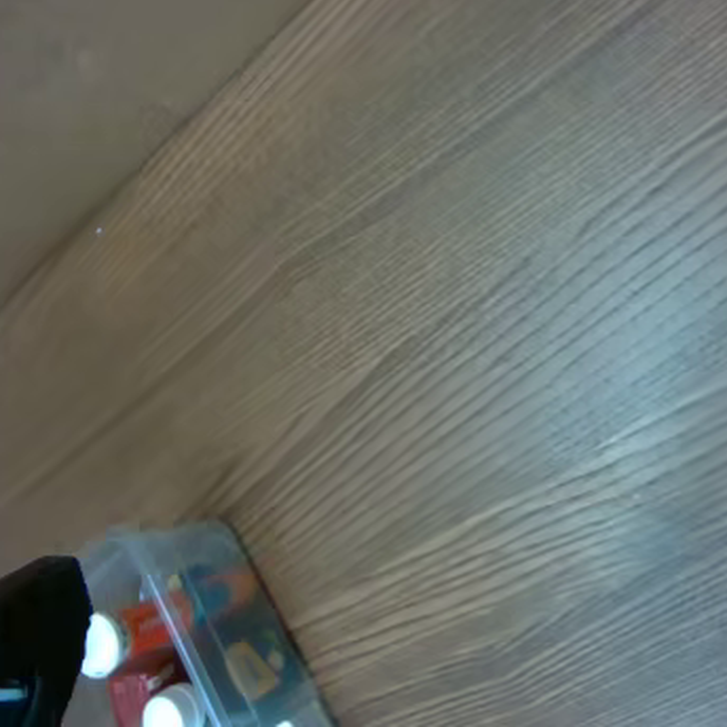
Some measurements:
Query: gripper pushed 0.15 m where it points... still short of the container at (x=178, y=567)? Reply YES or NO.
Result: YES
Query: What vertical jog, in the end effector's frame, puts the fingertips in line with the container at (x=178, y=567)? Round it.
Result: It's 0.26 m down.
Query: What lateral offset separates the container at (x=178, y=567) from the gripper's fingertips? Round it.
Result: Close to 0.16 m left.
